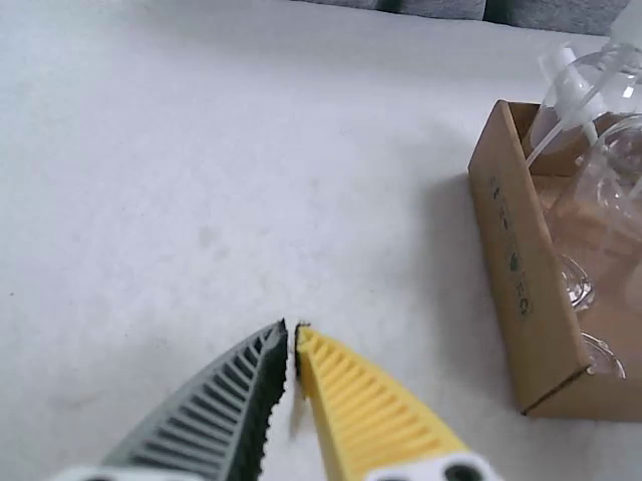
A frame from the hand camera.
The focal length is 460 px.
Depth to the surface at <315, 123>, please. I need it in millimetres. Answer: 345 mm
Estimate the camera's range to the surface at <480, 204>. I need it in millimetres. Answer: 297 mm
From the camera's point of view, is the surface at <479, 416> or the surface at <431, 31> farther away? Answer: The surface at <431, 31>
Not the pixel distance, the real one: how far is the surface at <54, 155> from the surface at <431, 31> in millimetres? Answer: 339 mm
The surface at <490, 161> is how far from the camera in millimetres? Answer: 286 mm
